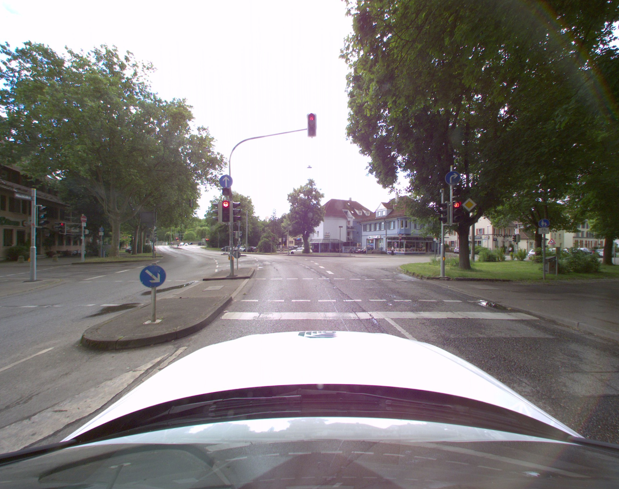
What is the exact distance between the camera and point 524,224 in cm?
2433

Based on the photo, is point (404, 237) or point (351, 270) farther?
point (404, 237)

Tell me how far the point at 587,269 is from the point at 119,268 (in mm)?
30935

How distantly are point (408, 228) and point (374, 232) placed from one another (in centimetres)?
873

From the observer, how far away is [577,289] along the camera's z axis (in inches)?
329

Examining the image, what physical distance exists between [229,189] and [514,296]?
1080 centimetres

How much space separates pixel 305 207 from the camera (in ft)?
116

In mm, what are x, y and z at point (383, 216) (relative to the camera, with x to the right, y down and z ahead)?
(15495, -5643, 47762)

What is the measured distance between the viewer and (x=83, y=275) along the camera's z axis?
42.9ft

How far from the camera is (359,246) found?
53.1 metres

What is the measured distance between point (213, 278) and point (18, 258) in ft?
83.3

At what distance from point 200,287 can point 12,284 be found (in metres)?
8.39

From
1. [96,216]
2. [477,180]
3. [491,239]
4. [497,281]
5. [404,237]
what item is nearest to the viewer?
[497,281]

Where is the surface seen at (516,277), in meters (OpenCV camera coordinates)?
(10.11, 1.58, 11.11)

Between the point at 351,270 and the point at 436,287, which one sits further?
the point at 351,270

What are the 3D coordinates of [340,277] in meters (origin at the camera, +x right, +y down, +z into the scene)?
(1.43, 1.50, 10.59)

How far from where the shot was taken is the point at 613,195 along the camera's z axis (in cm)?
1351

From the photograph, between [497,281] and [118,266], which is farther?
[118,266]

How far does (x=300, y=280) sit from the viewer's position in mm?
9641

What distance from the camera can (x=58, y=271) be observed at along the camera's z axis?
15457 mm

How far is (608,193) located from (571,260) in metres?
5.44

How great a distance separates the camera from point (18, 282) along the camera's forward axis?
34.5ft

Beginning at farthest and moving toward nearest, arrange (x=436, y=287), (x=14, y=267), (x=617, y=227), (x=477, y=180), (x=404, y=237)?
(x=404, y=237) > (x=14, y=267) > (x=617, y=227) > (x=477, y=180) > (x=436, y=287)
